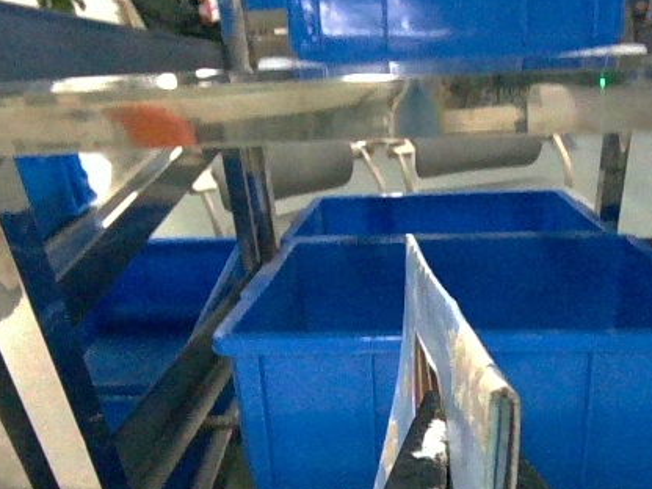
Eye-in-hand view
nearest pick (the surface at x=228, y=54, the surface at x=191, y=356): surface at x=191, y=356
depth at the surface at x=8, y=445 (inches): 21
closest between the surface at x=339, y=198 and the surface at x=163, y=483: surface at x=163, y=483
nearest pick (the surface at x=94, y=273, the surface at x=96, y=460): surface at x=96, y=460
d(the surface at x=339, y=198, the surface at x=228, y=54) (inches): 12
